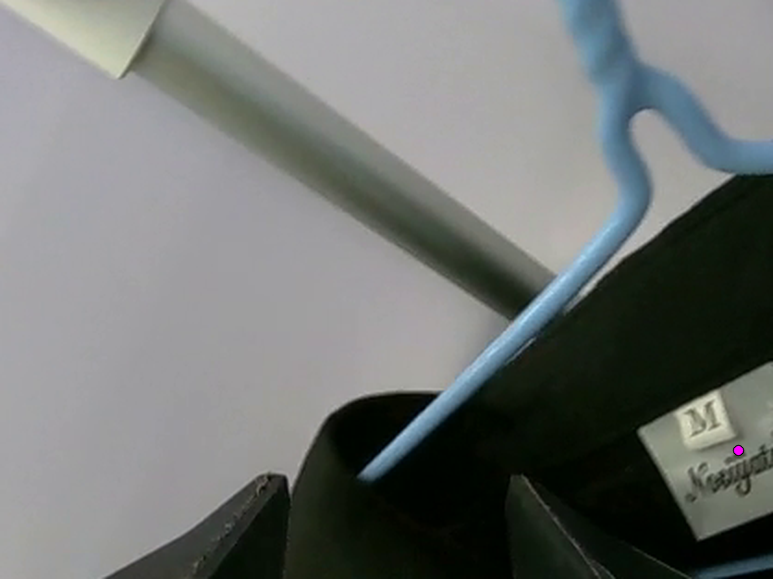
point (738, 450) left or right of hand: right
